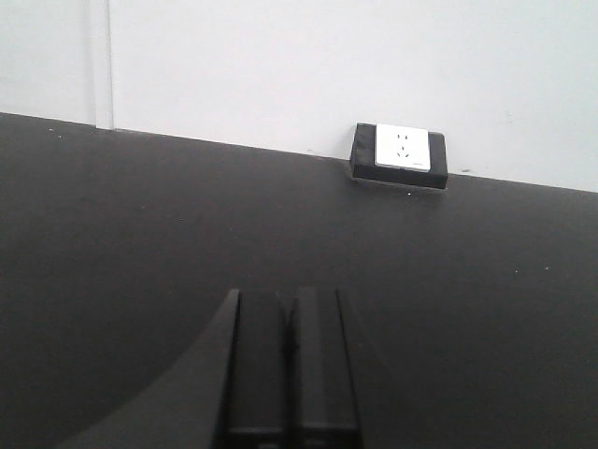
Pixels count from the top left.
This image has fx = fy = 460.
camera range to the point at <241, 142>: 82 centimeters
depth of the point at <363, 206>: 64 centimeters
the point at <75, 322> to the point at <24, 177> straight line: 31 centimeters
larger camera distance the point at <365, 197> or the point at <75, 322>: the point at <365, 197>
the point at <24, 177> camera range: 58 centimeters
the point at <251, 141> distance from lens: 81 centimeters
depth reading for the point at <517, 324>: 43 centimeters
